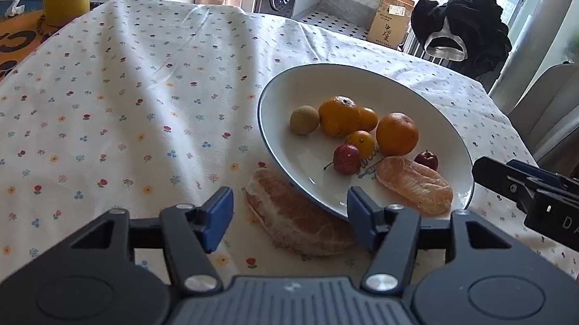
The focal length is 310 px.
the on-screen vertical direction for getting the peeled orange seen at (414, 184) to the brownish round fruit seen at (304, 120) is up
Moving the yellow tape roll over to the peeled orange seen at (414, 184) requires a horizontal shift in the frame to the right.
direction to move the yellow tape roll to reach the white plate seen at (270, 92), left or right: right
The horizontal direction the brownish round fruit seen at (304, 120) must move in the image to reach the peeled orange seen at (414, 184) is right.
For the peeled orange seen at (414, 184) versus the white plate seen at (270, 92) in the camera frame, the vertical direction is down.
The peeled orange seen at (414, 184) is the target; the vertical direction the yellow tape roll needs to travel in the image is down.
